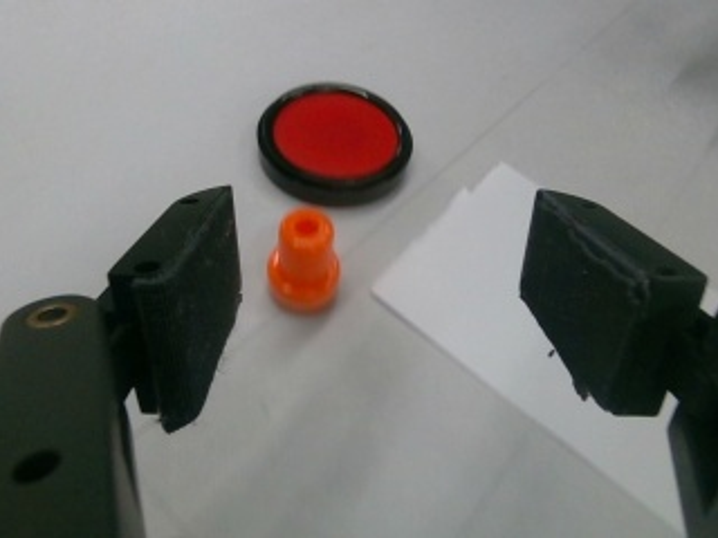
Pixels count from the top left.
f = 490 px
Question: Is the disc at column 335, row 137 nearer to the camera than the peg at column 306, row 261, or the other way round? Format: JSON
Answer: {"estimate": "peg"}

Question: camera to pixel column 176, row 191 distance pls
[cm] No need to be exact. Format: JSON
Answer: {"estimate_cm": 20}

Question: Any idea how far the peg at column 306, row 261 is from the disc at column 335, row 137, in cm? No need to be exact. Format: JSON
Answer: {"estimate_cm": 8}

